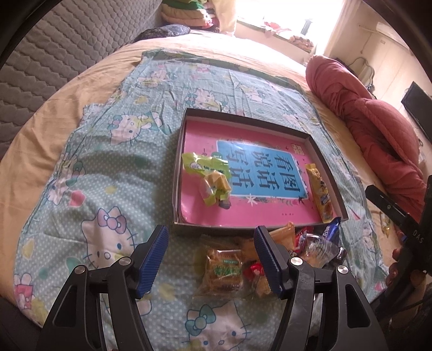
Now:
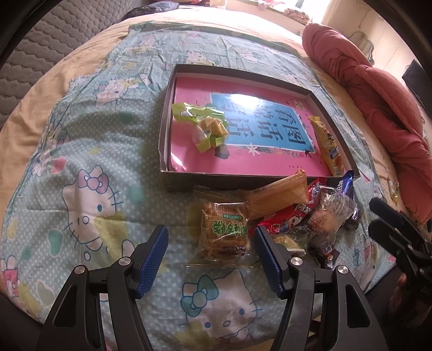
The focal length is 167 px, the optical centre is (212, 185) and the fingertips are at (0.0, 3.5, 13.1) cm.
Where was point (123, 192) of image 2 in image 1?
[140, 235]
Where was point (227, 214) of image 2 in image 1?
[226, 259]
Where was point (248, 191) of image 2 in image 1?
[245, 239]
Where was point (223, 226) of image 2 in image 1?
[222, 269]
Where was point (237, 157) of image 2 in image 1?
[237, 207]
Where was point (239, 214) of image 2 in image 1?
[236, 259]
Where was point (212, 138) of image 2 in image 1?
[217, 193]
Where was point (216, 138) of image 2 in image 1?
[221, 194]
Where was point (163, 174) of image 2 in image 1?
[176, 225]
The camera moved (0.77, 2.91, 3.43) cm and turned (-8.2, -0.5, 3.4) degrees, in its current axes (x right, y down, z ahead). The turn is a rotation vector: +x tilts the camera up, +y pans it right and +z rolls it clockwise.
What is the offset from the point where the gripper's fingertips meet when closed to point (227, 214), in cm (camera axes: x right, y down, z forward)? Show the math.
Match in image 1: (226, 259)
Lens distortion: too large to triangulate
Estimated depth: about 13.9 cm
Right of the camera = (x - centre x) * depth / focal length = (227 - 212) * 13.9 / 167 = 1.2 cm
Down from the camera = (y - centre y) * depth / focal length = (214 - 185) * 13.9 / 167 = 2.4 cm
From the fingertips = (right, down, depth) - fingertips = (1.2, 2.4, 13.9) - (0.0, 3.5, 13.1) = (1.2, -1.1, 0.8) cm
Between the fingers? maybe
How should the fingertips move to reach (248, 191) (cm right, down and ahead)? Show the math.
Match in image 1: (245, 239)
Lens distortion: too large to triangulate
Estimated depth: about 16.3 cm
Right of the camera = (x - centre x) * depth / focal length = (248 - 212) * 16.3 / 167 = 3.5 cm
Down from the camera = (y - centre y) * depth / focal length = (191 - 185) * 16.3 / 167 = 0.6 cm
From the fingertips = (right, down, depth) - fingertips = (3.5, 0.6, 16.3) - (0.0, 3.5, 13.1) = (3.5, -2.9, 3.2) cm
Between the fingers? no
